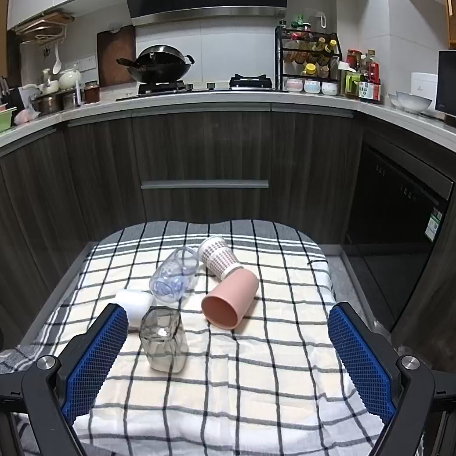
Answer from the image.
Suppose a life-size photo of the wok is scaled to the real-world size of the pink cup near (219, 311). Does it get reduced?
Yes.

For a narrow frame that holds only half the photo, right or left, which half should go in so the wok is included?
Left.

